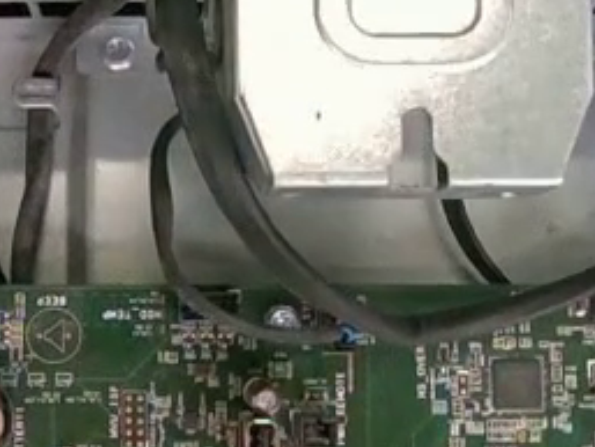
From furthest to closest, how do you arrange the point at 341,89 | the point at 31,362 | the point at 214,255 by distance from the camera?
the point at 214,255 → the point at 31,362 → the point at 341,89

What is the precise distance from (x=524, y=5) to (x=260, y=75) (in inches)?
1.46

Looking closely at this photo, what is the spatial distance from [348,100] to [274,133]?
0.036 ft

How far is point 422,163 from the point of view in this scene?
5.09 inches

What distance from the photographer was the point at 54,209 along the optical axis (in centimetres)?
21.6

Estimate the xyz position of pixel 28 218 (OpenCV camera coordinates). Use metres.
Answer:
(-0.063, -0.001, 0.211)

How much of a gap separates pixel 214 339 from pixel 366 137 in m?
0.087

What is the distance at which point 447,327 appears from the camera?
0.654 ft

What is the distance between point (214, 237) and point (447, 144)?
9.8 cm

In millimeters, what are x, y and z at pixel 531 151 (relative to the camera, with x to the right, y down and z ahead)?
(31, -9, 131)

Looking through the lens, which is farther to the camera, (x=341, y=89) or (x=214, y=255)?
(x=214, y=255)

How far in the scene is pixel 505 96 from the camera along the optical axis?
131mm

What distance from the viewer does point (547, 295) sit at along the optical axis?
0.206 meters

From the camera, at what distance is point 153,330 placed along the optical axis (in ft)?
0.659

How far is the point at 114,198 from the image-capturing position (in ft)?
0.712

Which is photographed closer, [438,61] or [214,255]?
[438,61]

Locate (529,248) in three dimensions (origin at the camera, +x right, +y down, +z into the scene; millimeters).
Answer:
(54, 6, 229)

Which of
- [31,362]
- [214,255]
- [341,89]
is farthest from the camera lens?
[214,255]

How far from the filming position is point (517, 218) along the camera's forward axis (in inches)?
9.06

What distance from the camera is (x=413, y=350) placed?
20.9 centimetres

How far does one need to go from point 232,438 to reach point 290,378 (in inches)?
0.72

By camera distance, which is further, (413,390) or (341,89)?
(413,390)

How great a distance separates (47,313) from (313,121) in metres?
0.097
